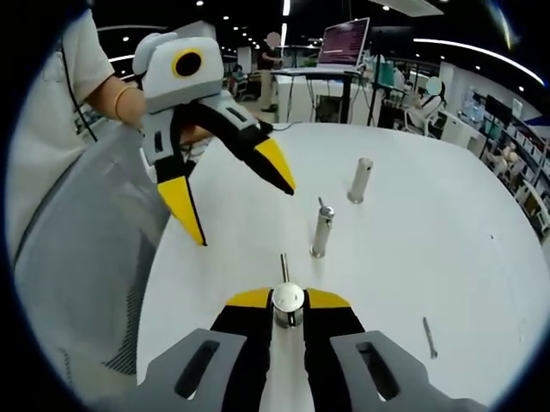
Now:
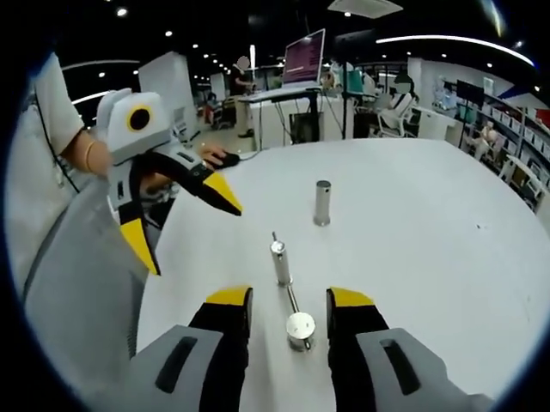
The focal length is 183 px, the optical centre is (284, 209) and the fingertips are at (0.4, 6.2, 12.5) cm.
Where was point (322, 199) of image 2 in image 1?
[361, 176]
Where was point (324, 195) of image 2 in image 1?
[364, 172]
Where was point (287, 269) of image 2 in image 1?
[326, 239]
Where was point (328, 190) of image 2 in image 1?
[369, 169]
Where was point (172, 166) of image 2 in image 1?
[219, 123]
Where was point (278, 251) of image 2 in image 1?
[326, 216]
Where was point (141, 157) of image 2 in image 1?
[183, 108]
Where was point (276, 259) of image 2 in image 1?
[322, 225]
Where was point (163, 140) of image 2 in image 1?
[212, 91]
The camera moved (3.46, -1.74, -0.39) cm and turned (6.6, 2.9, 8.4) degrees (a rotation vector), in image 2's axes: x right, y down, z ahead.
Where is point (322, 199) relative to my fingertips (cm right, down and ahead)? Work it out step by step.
Same point in image 1: (361, 176)
Lens distortion: too large to triangulate
Estimated depth ≈ 23.4 cm
Right of the camera ≈ 5.0 cm
Down from the camera ≈ -1.4 cm
Offset = (right, down, depth) − fingertips = (5.0, -1.4, 23.4) − (0.4, 6.2, 12.5) = (4.6, -7.6, 10.9) cm
Between the fingers? no
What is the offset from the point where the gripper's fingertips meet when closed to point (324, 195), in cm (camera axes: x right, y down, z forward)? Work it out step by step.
Same point in image 1: (364, 172)
Lens distortion: too large to triangulate
Estimated depth ≈ 22.9 cm
Right of the camera ≈ 5.1 cm
Down from the camera ≈ -1.9 cm
Offset = (right, down, depth) − fingertips = (5.1, -1.9, 22.9) − (0.4, 6.2, 12.5) = (4.7, -8.1, 10.4) cm
Between the fingers? no
